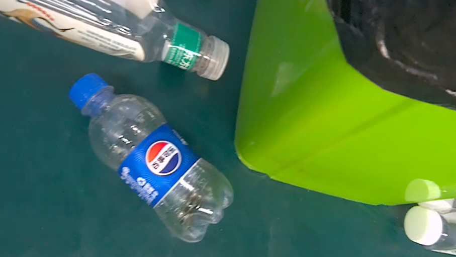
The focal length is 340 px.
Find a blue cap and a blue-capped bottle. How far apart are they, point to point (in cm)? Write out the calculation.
Blue cap: pixel (87, 86), depth: about 27.5 cm
Blue-capped bottle: pixel (138, 145), depth: about 26.8 cm
Gap in the image plane: about 6.2 cm
Depth gap = 27.5 - 26.8 = 0.7 cm
Total distance = sqrt(gap in the image plane^2 + depth gap^2) = sqrt(6.2^2 + 0.7^2) = 6.2 cm
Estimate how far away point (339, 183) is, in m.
0.351
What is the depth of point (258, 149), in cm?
32.4
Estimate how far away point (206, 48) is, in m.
0.333
